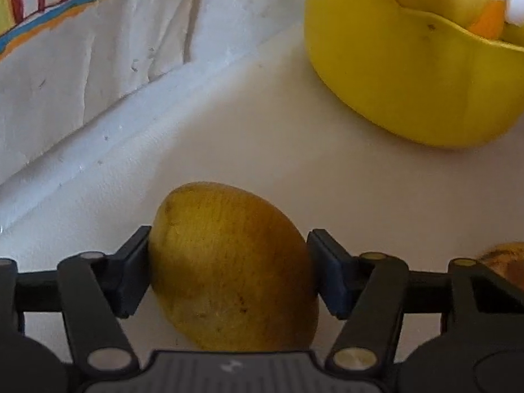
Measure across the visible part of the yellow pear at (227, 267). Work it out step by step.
Real size ≈ 4.7 cm
Edges: (149, 267), (311, 267)
Size in pixels = 311 - 149 = 162 px
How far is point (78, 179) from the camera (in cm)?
18.2
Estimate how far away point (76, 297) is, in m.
0.079
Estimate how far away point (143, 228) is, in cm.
13.5
